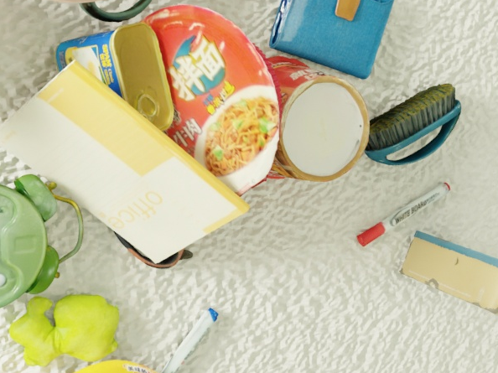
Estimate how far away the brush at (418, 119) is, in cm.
93.0
